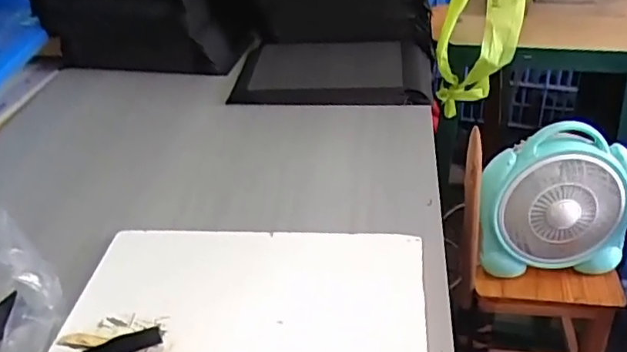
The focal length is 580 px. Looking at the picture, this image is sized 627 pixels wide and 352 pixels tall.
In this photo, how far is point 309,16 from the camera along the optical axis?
859 mm

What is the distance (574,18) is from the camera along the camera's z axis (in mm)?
963

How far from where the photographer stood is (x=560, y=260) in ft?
2.96

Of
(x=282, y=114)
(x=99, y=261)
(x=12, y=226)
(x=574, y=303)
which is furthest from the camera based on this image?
(x=574, y=303)

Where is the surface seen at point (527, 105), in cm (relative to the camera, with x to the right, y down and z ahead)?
(61.8, -20.3, 167.8)

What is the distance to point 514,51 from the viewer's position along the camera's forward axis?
0.89m

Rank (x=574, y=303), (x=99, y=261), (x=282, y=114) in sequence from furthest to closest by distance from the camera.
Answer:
(x=574, y=303) → (x=282, y=114) → (x=99, y=261)

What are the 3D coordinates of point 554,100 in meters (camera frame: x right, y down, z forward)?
(0.698, -0.218, 1.677)

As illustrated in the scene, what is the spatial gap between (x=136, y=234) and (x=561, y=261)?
2.130ft

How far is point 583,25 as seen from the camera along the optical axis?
0.93m

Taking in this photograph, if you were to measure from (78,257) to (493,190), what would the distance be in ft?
1.84

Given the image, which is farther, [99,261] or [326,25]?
[326,25]

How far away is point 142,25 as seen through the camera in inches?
33.54

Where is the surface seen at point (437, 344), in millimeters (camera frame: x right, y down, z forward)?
(101, 137, 470)

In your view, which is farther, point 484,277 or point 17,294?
point 484,277

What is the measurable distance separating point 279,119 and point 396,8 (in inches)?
9.96

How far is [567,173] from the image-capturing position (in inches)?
36.35

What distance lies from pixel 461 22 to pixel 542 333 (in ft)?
2.25

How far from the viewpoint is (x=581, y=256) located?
905mm

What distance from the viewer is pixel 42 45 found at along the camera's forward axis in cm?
94.1

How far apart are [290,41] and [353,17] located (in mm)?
127

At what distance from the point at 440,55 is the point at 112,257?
56.7cm

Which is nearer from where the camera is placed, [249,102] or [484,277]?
[249,102]
